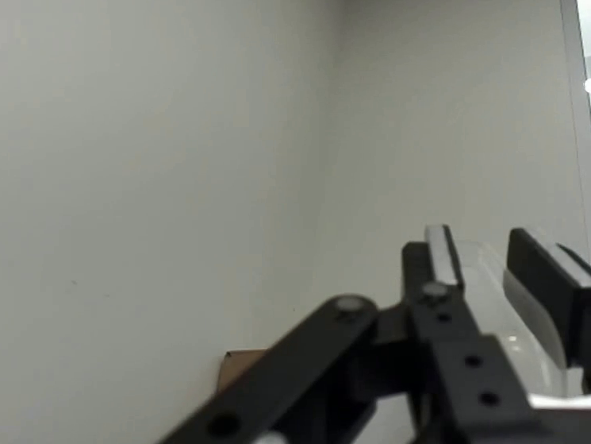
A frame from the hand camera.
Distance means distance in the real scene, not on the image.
| point x=81, y=434–point x=528, y=408 distance | 586 mm. |
| point x=475, y=16 or point x=81, y=434 farther away | Point x=475, y=16. |
| point x=562, y=409 vs point x=20, y=234 farther | Point x=20, y=234. |
| point x=475, y=16–point x=189, y=222 distance | 767 mm. |
| farther item, point x=354, y=399 vs point x=528, y=408 | Point x=354, y=399. |
| point x=189, y=222 depth value | 769 mm. |
| 3D dist point x=20, y=234 to point x=562, y=409 | 547 mm. |
